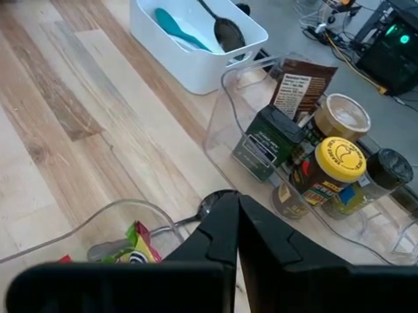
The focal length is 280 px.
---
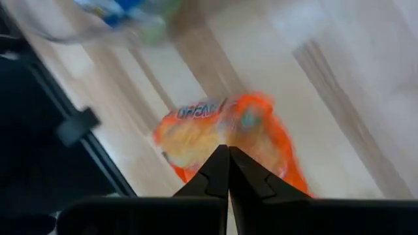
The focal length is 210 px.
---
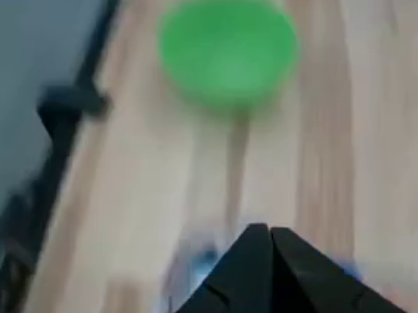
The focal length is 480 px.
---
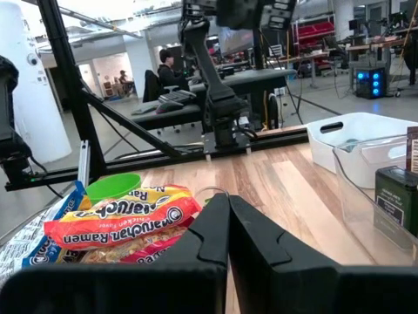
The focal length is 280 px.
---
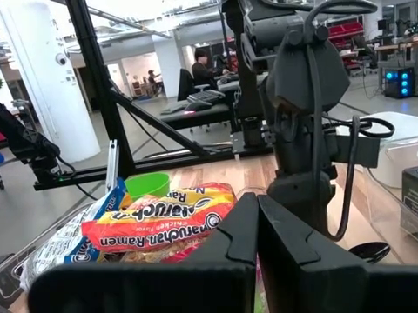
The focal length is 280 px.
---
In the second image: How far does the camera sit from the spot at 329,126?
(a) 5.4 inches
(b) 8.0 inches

b

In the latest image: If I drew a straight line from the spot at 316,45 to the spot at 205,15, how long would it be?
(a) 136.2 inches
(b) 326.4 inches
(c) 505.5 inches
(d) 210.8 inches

d

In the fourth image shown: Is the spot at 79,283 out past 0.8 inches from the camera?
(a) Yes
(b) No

a

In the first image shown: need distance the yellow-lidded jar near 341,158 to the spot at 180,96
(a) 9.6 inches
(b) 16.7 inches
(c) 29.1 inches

a

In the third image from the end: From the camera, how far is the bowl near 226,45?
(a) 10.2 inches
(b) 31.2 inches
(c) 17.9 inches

c

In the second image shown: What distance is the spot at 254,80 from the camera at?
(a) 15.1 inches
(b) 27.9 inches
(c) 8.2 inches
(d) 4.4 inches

c

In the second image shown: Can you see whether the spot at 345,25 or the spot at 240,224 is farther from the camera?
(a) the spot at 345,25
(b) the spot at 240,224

a

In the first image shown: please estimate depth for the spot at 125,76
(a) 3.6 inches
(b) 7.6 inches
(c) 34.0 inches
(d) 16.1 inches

d

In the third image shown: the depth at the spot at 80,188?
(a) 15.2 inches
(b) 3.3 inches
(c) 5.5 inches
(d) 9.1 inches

a

